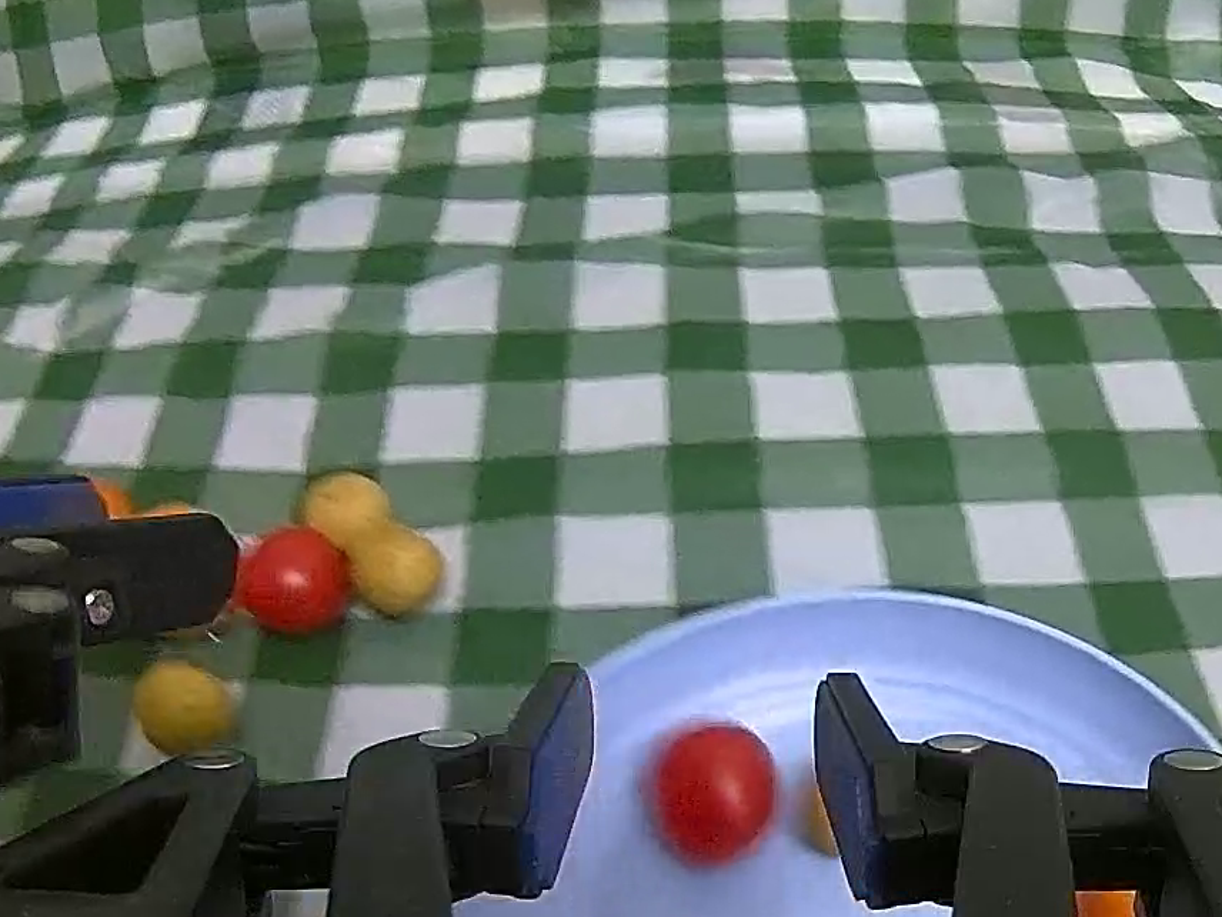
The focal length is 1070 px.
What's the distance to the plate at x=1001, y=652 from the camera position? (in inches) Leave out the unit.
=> 10.3
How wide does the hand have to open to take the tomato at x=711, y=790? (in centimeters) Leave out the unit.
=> 3.1
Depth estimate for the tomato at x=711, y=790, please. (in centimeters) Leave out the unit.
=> 23.1
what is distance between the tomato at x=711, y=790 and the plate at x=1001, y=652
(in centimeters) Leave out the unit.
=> 8.4
